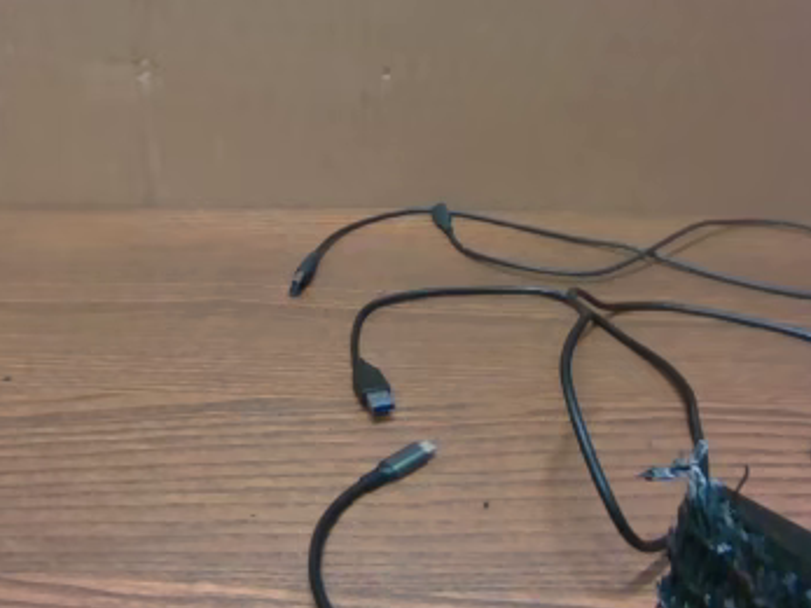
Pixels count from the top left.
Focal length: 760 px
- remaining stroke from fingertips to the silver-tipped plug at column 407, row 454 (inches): 8.4
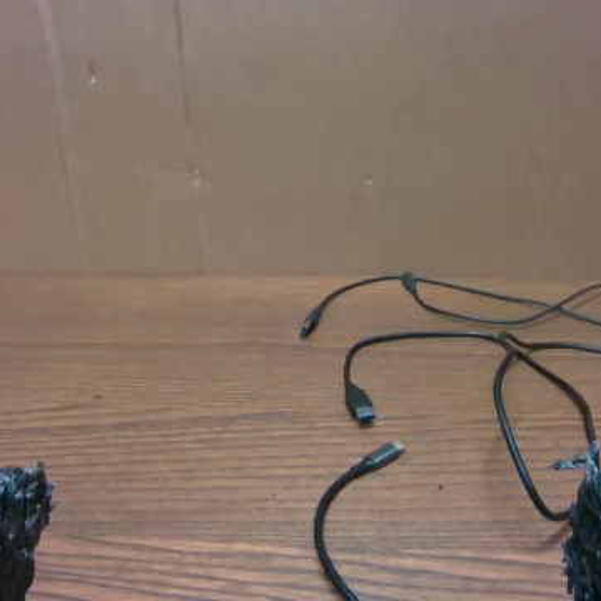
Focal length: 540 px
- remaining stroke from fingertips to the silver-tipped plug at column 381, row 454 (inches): 8.3
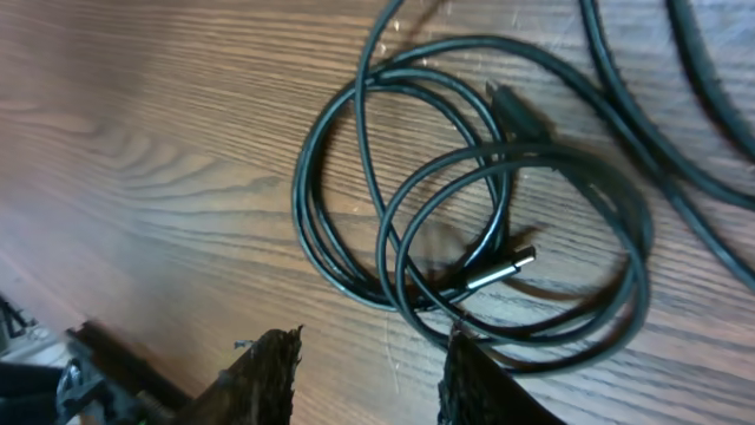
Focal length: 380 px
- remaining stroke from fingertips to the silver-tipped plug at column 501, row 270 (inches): 2.2
